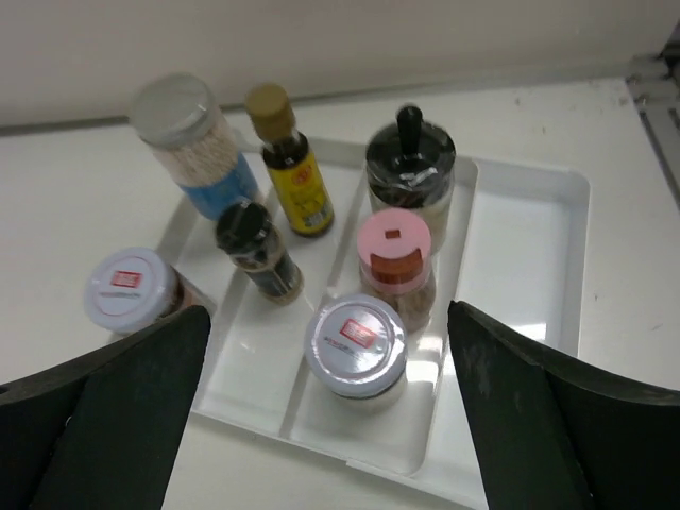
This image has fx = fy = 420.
So how far away from us is the white divided tray at pixel column 521, row 235 in this picture? Reply in plain English.
Answer: Looks like 36.2 cm.
Pick the nearer of the slim yellow bottle at pixel column 288, row 159 and the pink-capped jar at pixel column 393, row 258. Reply in plain English.
Answer: Closer: the pink-capped jar
distance camera the black grinder at pixel column 257, row 254
Reply in plain English.
Answer: That's 28.2 cm.
Estimate how far from the lens the silver-capped jar at pixel column 186, row 132 is. Reply in plain English.
Answer: Depth: 27.3 cm.
Is the point at column 279, row 418 nearer the camera than the black-capped jar at pixel column 409, row 171 is? Reply YES or NO.
Answer: NO.
